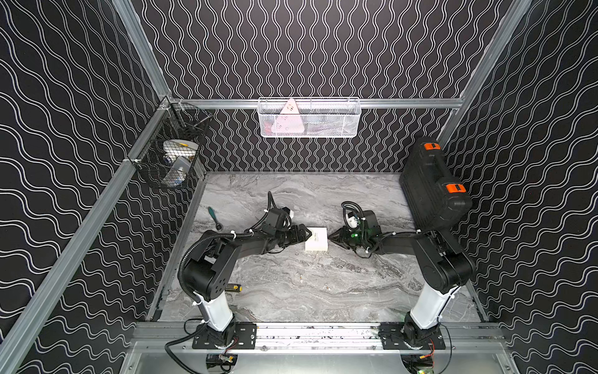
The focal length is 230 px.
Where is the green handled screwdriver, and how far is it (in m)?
(212, 213), 1.060 m
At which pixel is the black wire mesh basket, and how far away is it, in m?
(169, 155), 0.839 m
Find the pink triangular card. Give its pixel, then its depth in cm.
(291, 120), 87.8 cm
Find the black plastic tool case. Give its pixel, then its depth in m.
(425, 180), 0.922 m
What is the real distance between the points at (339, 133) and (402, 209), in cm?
47.8
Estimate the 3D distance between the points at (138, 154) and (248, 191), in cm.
50.0
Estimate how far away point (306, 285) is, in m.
0.870
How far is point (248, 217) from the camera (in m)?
1.064
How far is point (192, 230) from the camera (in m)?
1.018
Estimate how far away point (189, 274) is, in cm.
48.7
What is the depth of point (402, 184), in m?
1.127
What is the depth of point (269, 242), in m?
0.721
